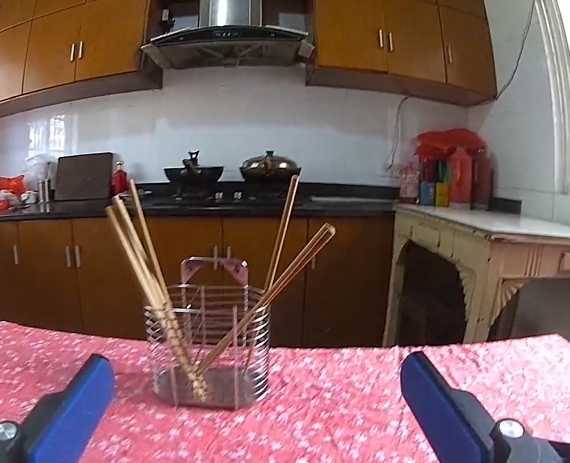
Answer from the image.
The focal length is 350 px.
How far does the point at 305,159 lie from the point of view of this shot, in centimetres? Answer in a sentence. The estimated depth of the point at 305,159 from the camera is 204.4 centimetres.
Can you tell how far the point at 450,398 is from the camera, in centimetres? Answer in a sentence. Relative to the camera, the point at 450,398 sits at a depth of 8.2 centimetres.
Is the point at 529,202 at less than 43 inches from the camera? Nope.
